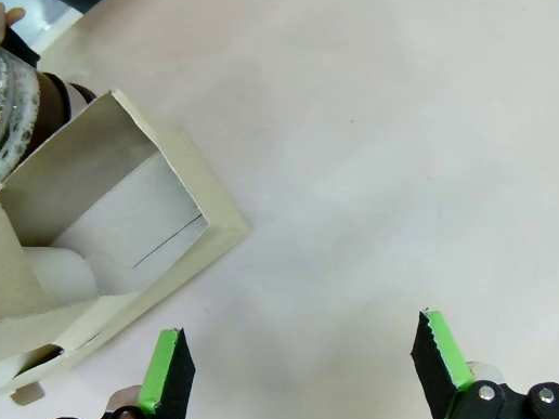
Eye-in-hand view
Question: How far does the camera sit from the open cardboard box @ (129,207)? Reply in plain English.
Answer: The open cardboard box @ (129,207) appears at a camera distance of 0.259 meters.

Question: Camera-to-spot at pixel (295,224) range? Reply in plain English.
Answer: Looking through the camera, the spot at pixel (295,224) is about 0.242 meters away.

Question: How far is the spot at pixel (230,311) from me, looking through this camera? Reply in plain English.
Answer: The spot at pixel (230,311) lies at roughly 0.241 meters from the camera.

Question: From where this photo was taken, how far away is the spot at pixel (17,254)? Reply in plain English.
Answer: The z-distance from the camera to the spot at pixel (17,254) is 0.164 meters.

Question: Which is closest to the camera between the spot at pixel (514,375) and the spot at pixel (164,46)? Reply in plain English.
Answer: Of the two, the spot at pixel (514,375) and the spot at pixel (164,46), the one nearest the camera is the spot at pixel (514,375).

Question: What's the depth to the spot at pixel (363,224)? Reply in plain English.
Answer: The spot at pixel (363,224) sits 0.236 meters from the camera.

